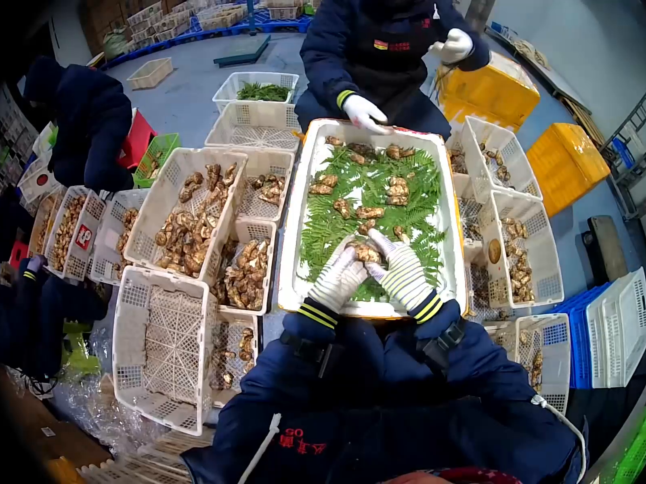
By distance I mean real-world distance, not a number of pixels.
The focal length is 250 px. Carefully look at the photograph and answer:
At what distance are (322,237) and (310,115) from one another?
17.01 inches

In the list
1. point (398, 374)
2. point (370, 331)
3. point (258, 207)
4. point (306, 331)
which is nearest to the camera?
point (306, 331)

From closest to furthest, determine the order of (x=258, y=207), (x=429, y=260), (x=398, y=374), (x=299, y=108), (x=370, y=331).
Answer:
(x=398, y=374) < (x=370, y=331) < (x=429, y=260) < (x=299, y=108) < (x=258, y=207)

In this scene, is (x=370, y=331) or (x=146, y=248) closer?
(x=370, y=331)

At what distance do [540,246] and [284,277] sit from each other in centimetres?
110.4

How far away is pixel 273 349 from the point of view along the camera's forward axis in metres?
0.395

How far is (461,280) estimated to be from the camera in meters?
0.536

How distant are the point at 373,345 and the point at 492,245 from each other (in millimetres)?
645

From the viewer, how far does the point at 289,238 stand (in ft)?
1.895

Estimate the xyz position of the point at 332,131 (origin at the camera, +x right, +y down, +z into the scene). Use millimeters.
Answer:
(24, -359, 745)

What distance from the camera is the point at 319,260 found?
64.8 centimetres

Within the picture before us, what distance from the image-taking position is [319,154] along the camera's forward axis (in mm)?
755

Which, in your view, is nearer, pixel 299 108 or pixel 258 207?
pixel 299 108

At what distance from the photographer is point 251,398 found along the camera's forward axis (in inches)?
13.16

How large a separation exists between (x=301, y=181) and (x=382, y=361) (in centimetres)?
49.7

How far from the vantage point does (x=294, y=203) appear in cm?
61.4

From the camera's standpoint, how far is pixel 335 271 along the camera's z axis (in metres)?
0.439

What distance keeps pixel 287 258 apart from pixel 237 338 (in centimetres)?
55.9

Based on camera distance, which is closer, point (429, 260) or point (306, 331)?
point (306, 331)

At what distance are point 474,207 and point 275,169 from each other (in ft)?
3.488

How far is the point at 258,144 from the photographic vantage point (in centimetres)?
127.2

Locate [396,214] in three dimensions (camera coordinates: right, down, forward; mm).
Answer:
(215, -80, 699)

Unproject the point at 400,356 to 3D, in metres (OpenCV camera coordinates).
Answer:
(0.169, 0.258, 0.493)
